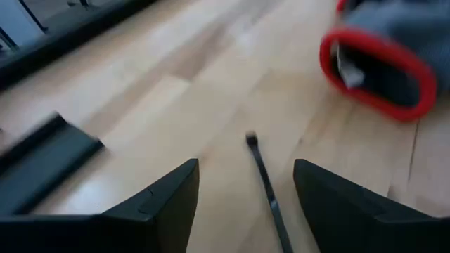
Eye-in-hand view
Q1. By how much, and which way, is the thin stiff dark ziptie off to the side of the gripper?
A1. right: 0.5 cm

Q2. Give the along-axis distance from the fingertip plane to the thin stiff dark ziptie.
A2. approximately 3.5 cm

